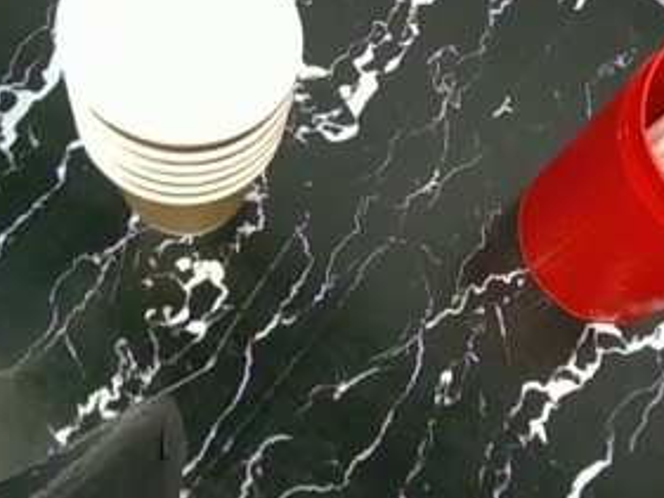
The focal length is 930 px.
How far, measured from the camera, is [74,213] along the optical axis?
0.487 metres

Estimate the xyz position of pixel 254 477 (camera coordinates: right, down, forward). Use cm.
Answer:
(-3.8, 11.4, 46.0)

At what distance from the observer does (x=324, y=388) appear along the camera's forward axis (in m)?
0.477

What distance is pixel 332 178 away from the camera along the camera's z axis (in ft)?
1.679

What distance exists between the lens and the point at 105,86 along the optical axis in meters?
0.344

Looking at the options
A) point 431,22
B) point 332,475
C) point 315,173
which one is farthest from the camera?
point 431,22

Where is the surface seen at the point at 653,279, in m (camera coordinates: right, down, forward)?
(0.154, 0.015, 0.430)

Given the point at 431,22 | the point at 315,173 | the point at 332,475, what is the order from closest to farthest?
the point at 332,475, the point at 315,173, the point at 431,22

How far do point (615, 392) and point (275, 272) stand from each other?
0.649 feet

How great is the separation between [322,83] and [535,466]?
0.241 m

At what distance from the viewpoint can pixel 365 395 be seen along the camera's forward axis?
1.570ft

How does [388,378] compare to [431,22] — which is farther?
[431,22]

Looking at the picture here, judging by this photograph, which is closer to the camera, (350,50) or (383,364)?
(383,364)

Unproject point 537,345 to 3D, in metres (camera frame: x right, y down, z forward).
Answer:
(0.113, 0.053, 0.499)

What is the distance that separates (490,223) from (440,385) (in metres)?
0.098

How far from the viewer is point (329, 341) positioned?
485 mm

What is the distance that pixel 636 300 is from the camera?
466 millimetres

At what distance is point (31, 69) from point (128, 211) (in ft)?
0.301

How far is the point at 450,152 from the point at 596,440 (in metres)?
0.180

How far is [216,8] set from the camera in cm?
36.0

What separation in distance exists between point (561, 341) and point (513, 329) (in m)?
0.028

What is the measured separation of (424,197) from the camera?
516 mm

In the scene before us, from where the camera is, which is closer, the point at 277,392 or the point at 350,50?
the point at 277,392
